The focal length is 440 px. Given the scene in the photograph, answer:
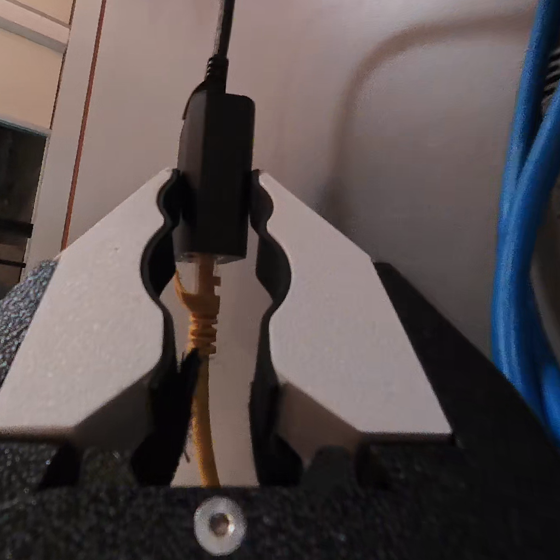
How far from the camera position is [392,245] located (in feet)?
0.475

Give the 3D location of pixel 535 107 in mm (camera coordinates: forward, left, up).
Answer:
(109, -59, 42)

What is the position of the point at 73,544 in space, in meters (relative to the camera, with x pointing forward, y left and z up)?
(0.050, 0.023, -0.028)

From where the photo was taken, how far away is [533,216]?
0.099m

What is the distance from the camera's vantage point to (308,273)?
0.094 meters

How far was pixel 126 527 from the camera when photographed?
5.2 cm

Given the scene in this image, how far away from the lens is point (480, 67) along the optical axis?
0.130 metres

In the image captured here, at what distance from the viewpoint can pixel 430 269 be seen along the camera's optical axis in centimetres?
13.5

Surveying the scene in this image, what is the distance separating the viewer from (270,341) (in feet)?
0.261

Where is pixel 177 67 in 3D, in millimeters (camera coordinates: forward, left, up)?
(286, 73, 151)

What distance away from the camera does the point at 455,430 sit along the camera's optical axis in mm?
72

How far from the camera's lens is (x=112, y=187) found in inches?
13.52
